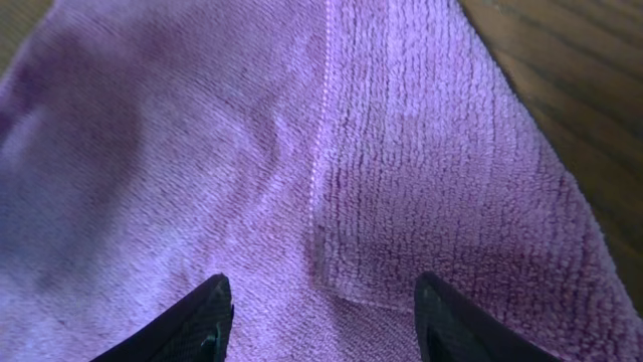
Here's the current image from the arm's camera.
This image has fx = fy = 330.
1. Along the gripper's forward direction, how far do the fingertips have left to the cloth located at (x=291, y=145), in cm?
Approx. 6.5 centimetres.
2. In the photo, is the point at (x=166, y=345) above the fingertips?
No.
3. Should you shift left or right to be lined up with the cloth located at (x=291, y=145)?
The answer is left.
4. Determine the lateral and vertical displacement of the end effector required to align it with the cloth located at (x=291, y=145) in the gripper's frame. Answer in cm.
The gripper should go 1.2 centimetres to the left and 2.5 centimetres up.
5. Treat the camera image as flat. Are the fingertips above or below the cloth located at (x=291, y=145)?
The fingertips appear below the cloth located at (x=291, y=145) in the camera image.
